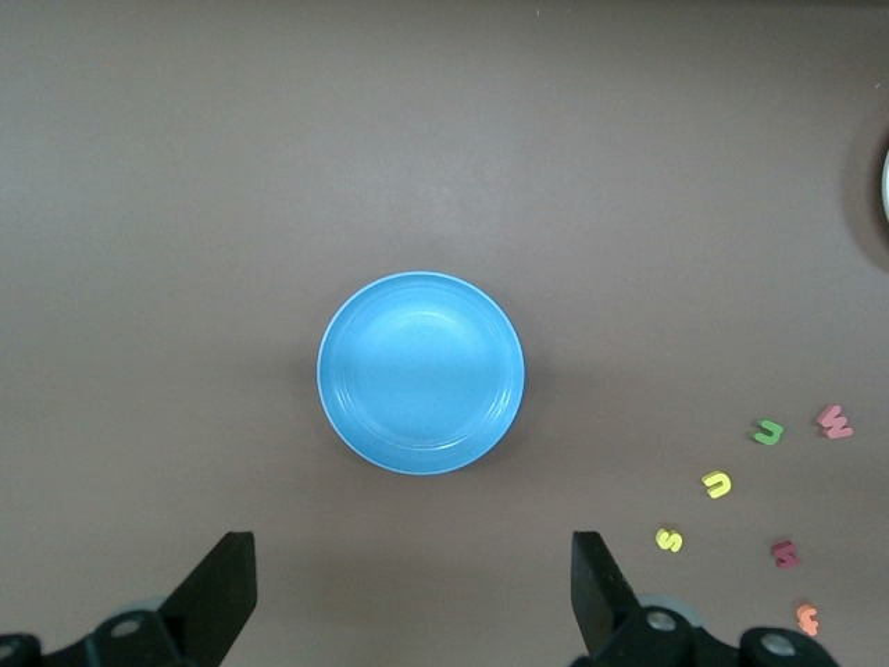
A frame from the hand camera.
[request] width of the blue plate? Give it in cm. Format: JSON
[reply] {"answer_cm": 20}
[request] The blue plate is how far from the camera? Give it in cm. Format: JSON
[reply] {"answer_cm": 53}
